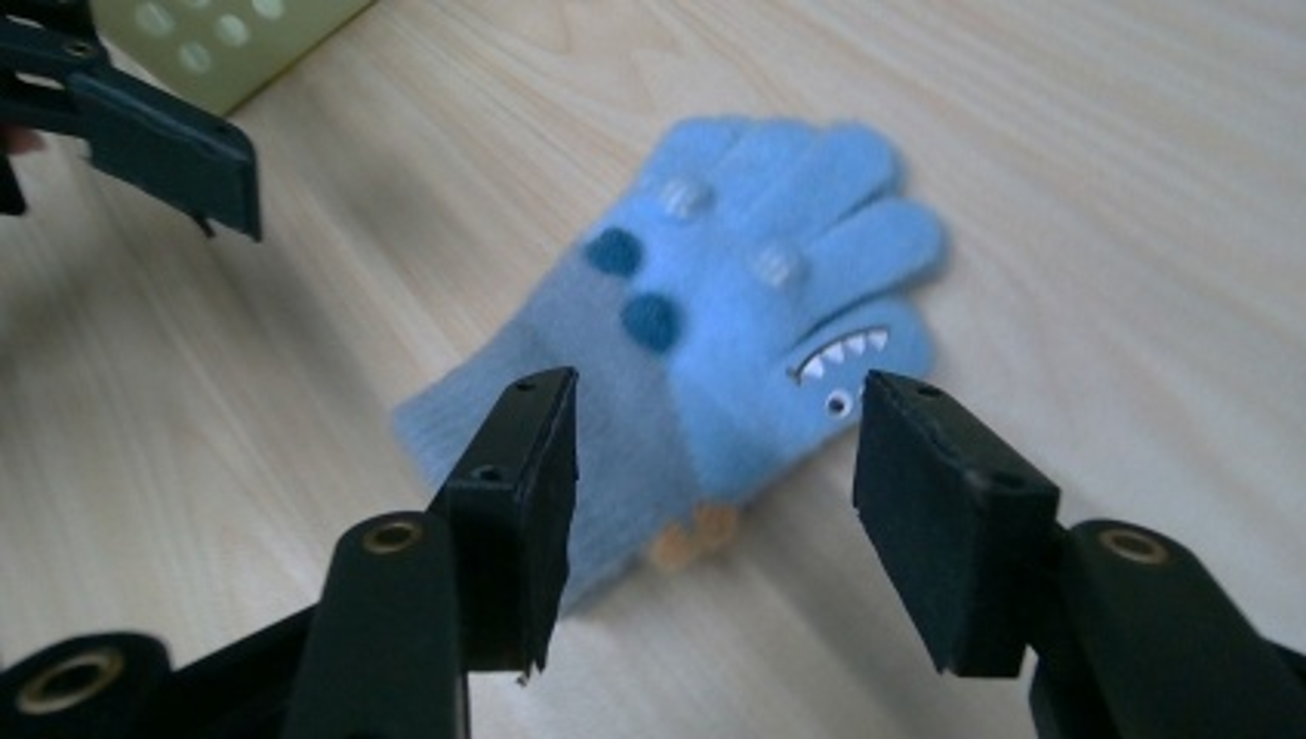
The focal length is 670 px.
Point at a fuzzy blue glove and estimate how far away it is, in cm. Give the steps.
Position in the image: (722, 312)
Edge pixels: (596, 227), (774, 474)
Size in pixels = sqrt((774 - 596)**2 + (474 - 227)**2) = 304 px
True size ~ 7.1 cm
Depth = focal length * true size / size in pixels = 670 * 7.1 / 304 = 15.6 cm
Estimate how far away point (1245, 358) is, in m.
0.139
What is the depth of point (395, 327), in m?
0.195
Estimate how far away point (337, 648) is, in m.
0.053
